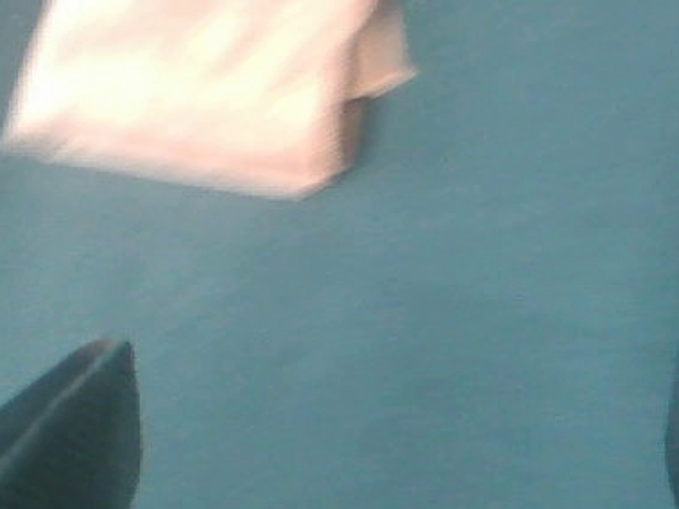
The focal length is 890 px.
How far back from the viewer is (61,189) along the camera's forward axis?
48.8 cm

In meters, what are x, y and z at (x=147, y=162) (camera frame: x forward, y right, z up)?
(0.477, -0.101, 0.049)

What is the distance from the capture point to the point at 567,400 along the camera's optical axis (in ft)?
1.391

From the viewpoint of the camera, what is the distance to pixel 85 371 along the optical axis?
10.7cm

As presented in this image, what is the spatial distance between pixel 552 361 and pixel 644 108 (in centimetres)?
12.9

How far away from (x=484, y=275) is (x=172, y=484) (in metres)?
0.185

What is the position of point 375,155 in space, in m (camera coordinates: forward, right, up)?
(0.451, 0.018, 0.050)

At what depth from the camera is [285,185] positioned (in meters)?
0.458

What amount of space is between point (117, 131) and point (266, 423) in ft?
0.560

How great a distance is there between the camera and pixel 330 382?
450 millimetres

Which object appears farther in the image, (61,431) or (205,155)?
(205,155)

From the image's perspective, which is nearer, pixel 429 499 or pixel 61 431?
pixel 61 431

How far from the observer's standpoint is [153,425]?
469 mm

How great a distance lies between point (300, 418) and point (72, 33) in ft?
0.783

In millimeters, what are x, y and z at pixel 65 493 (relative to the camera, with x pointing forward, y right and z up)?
(101, -29, -25)

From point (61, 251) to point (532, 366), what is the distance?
0.251m

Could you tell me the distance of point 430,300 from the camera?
441mm

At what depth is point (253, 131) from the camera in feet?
1.516

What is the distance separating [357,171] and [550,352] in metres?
0.130

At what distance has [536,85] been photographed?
17.09 inches

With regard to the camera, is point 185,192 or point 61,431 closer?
point 61,431
